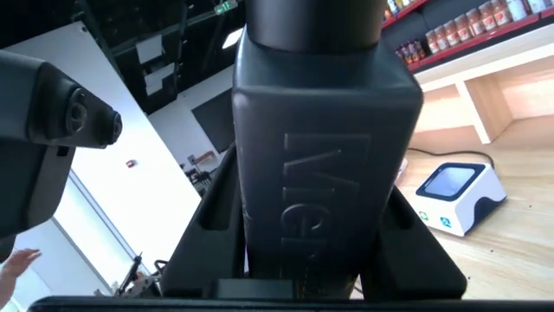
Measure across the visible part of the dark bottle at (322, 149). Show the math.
True size ≈ 3.4 cm
Edge pixels: (237, 149), (405, 149)
Size in the image = 405 - 237 = 168 px
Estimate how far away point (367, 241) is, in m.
0.076
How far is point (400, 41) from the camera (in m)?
2.515
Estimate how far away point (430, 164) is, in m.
0.699
